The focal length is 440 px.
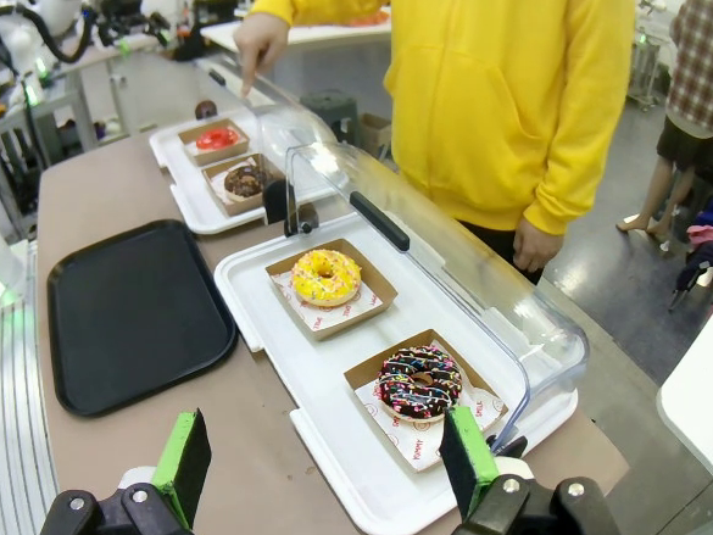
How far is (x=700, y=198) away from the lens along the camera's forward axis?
1964mm

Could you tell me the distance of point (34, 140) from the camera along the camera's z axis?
5.339 ft

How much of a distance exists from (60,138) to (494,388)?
8.050ft

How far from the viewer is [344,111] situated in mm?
2328

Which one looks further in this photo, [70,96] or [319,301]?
[70,96]

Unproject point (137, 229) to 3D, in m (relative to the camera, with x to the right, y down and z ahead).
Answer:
(-0.386, -0.068, 0.711)

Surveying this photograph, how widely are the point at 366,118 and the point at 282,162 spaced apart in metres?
2.129

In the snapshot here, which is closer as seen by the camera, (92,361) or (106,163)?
(92,361)

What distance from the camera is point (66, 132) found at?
6.780 feet

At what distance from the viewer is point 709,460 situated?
0.400 meters

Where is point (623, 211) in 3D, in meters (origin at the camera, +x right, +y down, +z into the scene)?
(1.628, -0.351, 2.341)

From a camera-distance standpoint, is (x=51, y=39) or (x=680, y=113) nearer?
(x=51, y=39)

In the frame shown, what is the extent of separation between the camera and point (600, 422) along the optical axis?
135.1cm

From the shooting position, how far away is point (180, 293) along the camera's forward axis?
61.1 centimetres

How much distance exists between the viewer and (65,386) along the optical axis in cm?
48.0

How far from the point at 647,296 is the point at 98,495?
2.228 metres

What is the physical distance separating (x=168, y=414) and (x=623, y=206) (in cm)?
273.9

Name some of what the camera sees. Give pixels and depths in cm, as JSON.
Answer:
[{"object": "black tray", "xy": [134, 313], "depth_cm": 57.8}]
